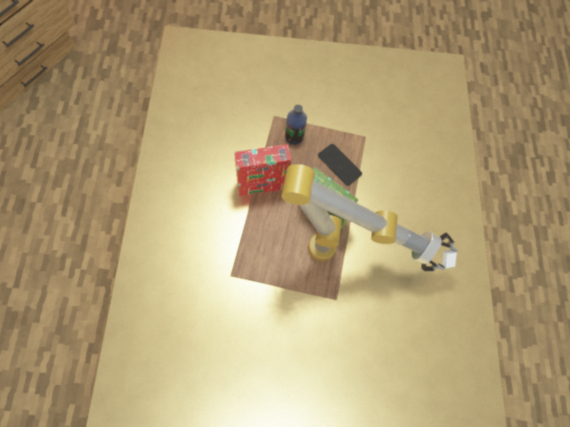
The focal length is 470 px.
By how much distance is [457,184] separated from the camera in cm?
162.0

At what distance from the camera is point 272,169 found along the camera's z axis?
55.90 inches

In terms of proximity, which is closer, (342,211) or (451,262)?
(342,211)

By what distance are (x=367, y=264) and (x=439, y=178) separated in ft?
1.393

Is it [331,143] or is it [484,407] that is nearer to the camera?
[484,407]

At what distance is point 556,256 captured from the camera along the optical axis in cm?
231.9

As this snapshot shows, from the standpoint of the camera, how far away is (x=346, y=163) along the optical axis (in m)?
1.617

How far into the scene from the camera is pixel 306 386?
1.345 m

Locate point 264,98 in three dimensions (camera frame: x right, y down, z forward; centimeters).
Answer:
(-7.3, -42.2, 170.8)

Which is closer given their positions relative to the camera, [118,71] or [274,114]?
[274,114]

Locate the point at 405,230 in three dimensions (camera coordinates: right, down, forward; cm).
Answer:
(33.7, 4.9, 128.9)

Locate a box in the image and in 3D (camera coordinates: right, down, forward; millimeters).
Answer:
(262, 169), at (-68, -133, 1407)

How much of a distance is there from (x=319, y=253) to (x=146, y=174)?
0.631m

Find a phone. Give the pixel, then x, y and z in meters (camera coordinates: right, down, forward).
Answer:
(339,164), at (0.191, -0.172, 1.614)

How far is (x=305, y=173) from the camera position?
1087 mm

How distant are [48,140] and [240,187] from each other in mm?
1420

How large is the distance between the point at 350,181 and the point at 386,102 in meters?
0.372

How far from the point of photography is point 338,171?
1.604m

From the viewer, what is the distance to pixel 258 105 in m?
1.695

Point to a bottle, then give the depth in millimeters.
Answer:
[296,125], 1530 millimeters
